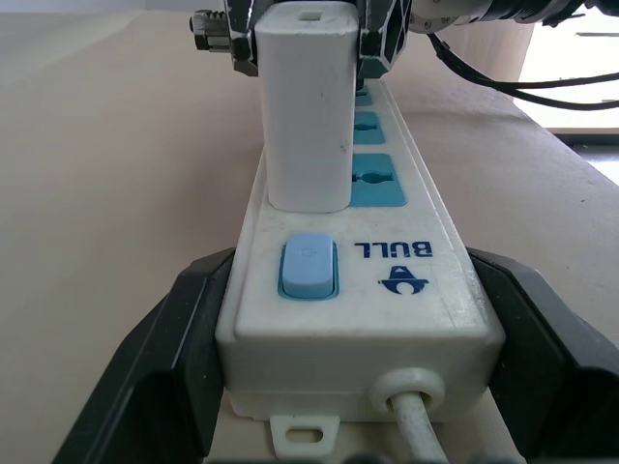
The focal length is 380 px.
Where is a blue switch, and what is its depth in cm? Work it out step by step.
Location: (308, 266)
Opposite edges: (280, 266), (336, 266)
Span in the image = 336 − 280 = 56 px
Physical span ≈ 1.2 cm
Depth = focal length × physical span / span in the image = 380 × 1.2 / 56 = 8.1 cm
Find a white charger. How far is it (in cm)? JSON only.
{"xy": [308, 107], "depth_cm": 8.6}
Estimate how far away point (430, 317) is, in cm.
7.5
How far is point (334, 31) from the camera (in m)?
0.078
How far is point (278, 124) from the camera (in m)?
0.089
